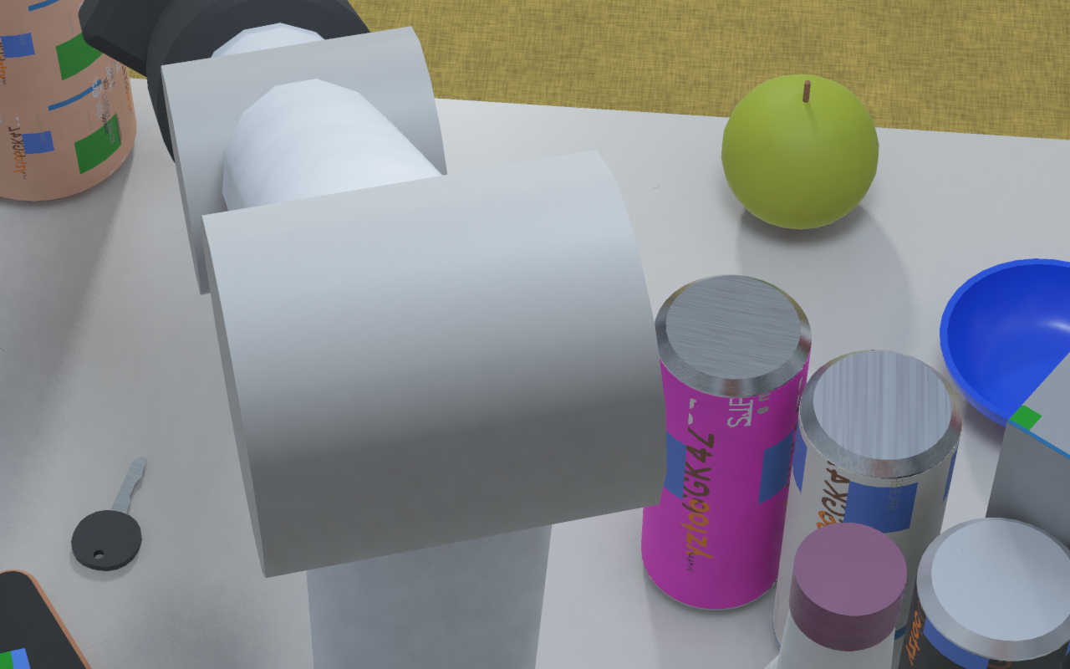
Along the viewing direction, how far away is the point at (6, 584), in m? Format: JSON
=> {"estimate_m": 0.962}
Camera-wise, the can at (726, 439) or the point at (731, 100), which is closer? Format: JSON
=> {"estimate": "can at (726, 439)"}
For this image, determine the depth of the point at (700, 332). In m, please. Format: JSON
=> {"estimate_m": 0.875}
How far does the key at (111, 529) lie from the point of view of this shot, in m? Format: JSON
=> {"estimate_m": 0.984}
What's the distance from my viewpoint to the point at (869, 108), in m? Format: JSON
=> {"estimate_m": 2.129}
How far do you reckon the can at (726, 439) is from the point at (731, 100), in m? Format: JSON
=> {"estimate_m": 1.277}
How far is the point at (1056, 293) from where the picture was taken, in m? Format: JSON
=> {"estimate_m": 1.044}
